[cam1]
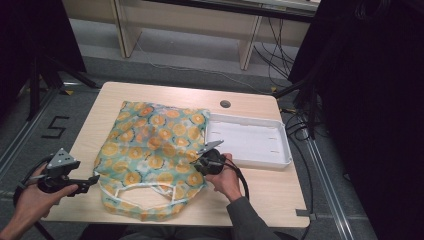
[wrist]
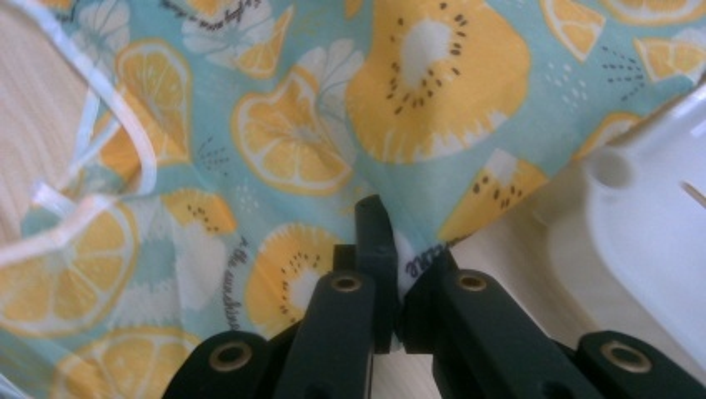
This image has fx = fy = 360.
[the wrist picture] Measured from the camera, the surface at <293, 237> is 11.8 centimetres away.
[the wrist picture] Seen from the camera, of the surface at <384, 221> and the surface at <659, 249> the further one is the surface at <659, 249>.
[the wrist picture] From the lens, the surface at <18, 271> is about 12.1 centimetres away.
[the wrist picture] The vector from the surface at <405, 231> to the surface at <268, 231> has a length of 5.9 centimetres.
